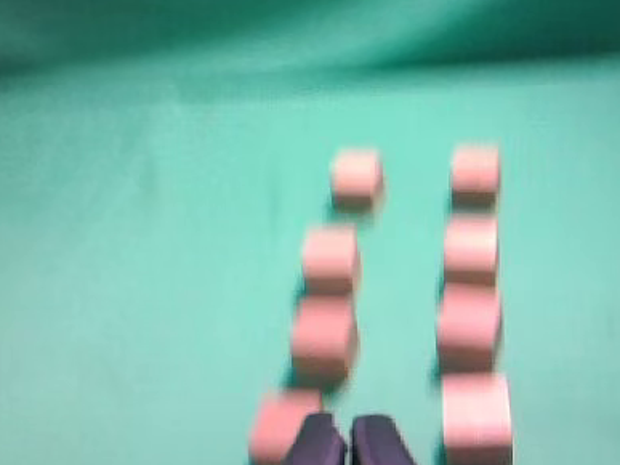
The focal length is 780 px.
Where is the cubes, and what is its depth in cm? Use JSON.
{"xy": [470, 326], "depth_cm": 39.5}
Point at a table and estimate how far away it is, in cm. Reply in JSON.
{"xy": [39, 361], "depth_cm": 44.6}
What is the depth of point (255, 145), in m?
0.60
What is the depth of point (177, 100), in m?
0.68
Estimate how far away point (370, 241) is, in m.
0.49
